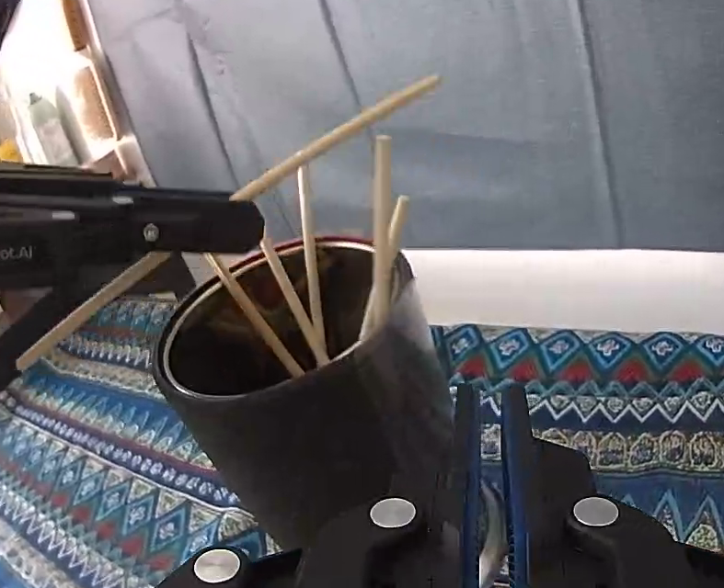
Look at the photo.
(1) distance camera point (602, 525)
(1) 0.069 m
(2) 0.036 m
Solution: 1
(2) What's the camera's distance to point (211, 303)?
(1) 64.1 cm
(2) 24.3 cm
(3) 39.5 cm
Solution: 2
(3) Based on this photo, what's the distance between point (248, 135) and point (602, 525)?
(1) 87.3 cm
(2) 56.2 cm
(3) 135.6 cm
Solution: 2
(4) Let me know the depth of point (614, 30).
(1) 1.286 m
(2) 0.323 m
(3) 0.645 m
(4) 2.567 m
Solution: 2
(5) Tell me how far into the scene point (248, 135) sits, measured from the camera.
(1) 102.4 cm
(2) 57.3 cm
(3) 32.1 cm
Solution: 2
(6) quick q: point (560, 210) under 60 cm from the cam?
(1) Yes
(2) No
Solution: 1
